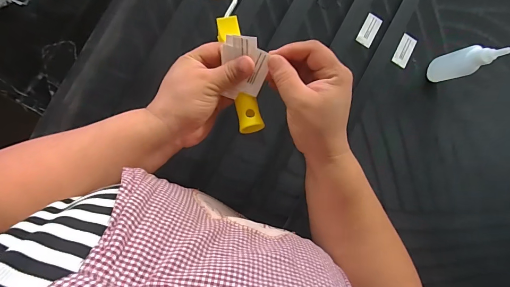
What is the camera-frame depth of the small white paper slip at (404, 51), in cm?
49.5
